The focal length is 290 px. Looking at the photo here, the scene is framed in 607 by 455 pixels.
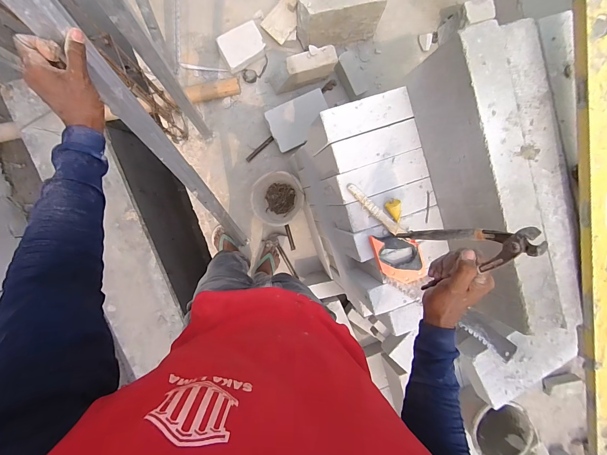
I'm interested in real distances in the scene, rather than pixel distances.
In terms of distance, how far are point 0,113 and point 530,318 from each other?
7.242ft

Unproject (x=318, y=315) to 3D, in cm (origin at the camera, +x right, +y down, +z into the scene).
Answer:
(2.6, 15.6, 50.8)

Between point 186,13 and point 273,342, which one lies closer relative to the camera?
point 273,342

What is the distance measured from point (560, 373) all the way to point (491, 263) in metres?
1.763

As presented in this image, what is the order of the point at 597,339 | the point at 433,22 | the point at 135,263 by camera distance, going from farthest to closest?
the point at 433,22, the point at 135,263, the point at 597,339

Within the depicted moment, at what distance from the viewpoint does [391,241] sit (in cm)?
71.1

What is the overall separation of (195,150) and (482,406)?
5.302 ft

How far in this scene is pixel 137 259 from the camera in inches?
49.15

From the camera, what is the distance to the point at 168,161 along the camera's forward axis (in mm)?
700

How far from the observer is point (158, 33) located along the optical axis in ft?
3.691

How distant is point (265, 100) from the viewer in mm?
1357

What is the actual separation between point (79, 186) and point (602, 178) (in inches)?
32.73

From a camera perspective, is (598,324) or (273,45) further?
(273,45)

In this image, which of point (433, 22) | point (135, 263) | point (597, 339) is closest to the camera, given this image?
point (597, 339)

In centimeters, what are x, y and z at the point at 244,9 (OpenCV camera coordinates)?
(-26.8, -97.6, 129.6)

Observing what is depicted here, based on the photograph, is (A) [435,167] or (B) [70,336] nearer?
(B) [70,336]

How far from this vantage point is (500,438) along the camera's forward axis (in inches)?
49.00

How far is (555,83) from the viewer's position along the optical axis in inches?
21.41

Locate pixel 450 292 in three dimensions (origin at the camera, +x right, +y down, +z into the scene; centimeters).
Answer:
(20.7, 9.3, 41.5)

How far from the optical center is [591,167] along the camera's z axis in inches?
20.40

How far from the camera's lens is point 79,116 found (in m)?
0.404

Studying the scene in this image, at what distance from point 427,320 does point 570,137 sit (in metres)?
0.421

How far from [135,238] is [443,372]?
4.129ft
